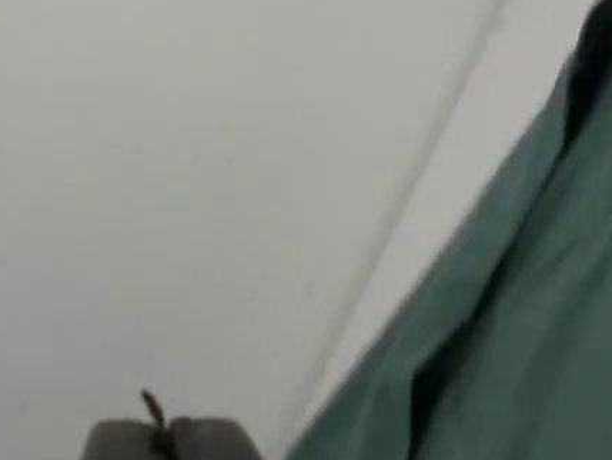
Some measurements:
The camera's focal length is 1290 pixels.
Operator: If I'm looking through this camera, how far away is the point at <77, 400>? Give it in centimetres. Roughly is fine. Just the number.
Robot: 85
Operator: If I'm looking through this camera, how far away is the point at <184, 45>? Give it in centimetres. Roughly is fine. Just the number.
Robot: 78
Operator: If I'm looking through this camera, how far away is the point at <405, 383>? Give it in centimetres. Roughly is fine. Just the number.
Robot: 55
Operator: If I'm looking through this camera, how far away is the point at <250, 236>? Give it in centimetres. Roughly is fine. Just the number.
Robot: 83
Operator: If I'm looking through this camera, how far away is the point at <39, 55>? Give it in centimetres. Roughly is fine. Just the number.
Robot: 76
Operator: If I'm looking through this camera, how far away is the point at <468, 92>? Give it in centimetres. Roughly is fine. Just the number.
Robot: 81
